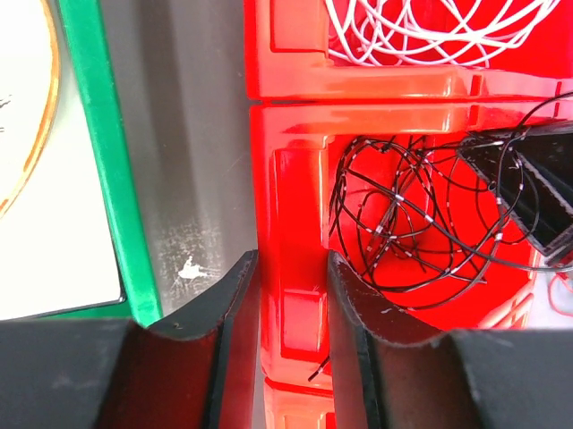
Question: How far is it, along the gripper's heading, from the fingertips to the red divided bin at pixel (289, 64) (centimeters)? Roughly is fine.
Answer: 2 centimeters

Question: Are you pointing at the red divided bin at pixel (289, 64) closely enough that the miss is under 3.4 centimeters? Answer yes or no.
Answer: No

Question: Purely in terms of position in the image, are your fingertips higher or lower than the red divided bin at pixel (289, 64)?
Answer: Lower

